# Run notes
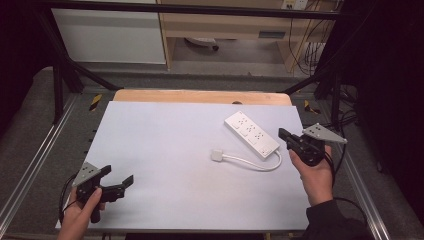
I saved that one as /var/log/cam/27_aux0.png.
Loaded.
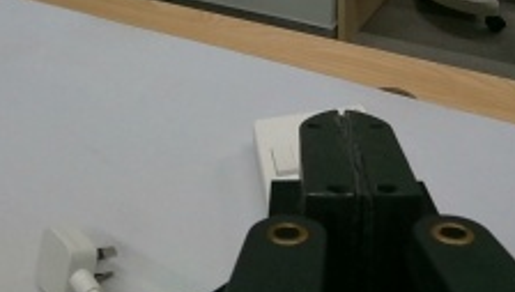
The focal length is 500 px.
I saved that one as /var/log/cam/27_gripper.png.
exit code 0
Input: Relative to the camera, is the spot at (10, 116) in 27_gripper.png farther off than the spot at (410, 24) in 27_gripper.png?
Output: no
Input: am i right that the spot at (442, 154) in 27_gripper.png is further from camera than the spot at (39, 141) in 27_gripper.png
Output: no
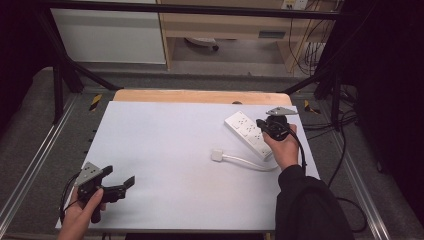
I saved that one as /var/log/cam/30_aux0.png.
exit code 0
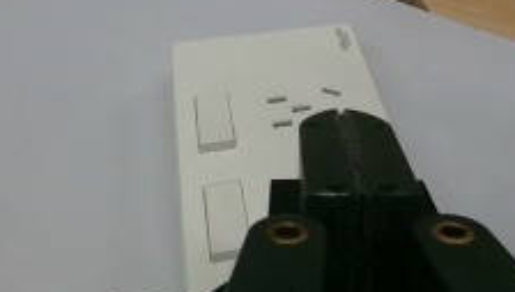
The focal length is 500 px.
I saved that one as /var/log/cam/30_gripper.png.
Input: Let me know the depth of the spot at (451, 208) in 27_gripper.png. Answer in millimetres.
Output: 320 mm
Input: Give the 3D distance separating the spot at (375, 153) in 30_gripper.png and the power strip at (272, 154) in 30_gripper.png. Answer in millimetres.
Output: 104 mm
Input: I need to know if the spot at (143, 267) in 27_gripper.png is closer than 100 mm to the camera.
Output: no
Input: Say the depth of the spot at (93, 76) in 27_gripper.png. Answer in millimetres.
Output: 482 mm
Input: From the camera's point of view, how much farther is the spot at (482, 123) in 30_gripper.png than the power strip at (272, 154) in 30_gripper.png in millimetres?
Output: 35 mm
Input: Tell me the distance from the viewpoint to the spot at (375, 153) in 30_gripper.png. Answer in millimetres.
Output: 87 mm
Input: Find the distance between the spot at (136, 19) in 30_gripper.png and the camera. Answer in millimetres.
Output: 273 mm
